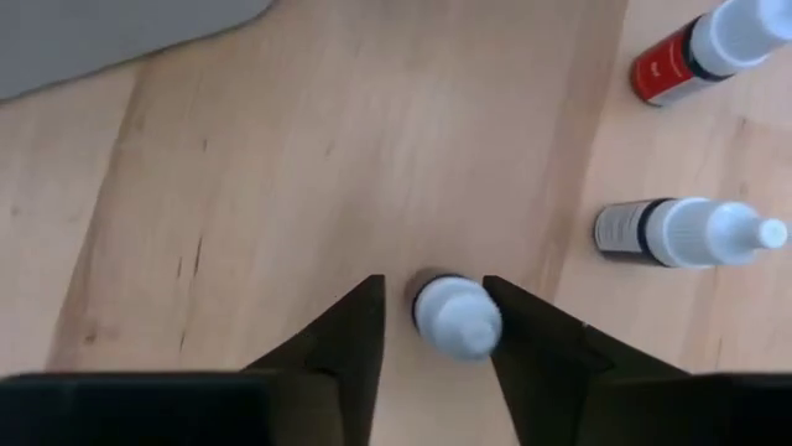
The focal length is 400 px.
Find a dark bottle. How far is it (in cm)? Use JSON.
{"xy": [456, 316], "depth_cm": 8.1}
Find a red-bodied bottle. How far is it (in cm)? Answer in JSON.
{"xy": [675, 56], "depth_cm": 11.0}
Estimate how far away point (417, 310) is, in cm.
9.4
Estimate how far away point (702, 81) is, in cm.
10.7
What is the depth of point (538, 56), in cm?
12.8
